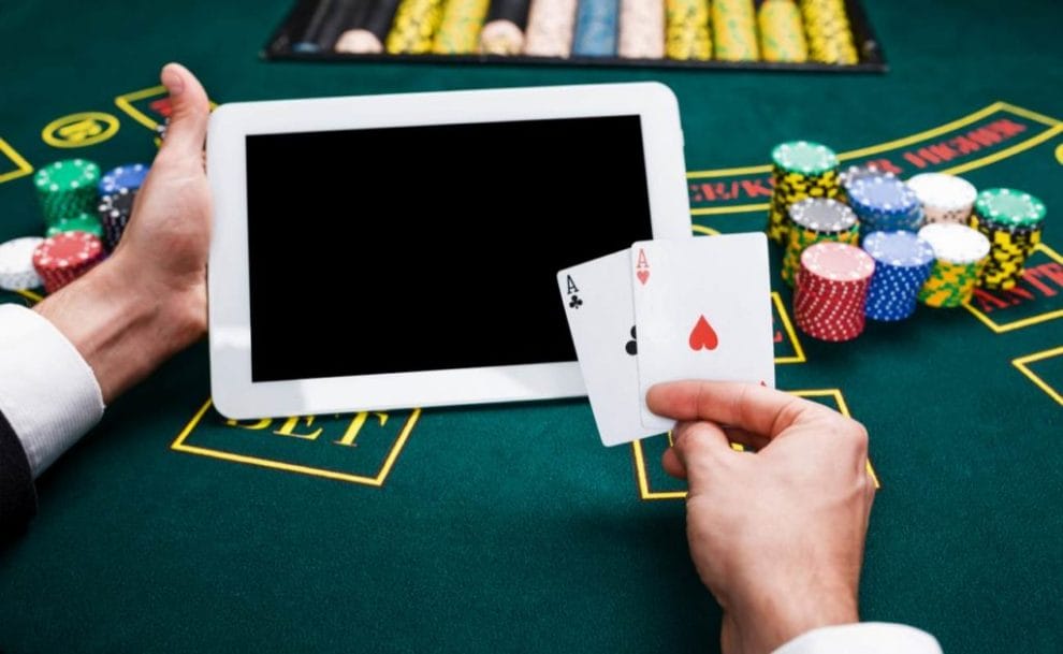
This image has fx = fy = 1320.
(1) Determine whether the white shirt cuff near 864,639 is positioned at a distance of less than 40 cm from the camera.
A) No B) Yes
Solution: A
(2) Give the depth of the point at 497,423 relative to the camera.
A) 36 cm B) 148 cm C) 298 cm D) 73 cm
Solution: D
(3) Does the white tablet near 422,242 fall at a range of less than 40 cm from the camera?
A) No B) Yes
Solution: A
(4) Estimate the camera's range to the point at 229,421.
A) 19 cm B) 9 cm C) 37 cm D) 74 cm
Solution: D
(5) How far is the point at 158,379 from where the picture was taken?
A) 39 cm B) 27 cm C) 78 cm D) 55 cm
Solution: C
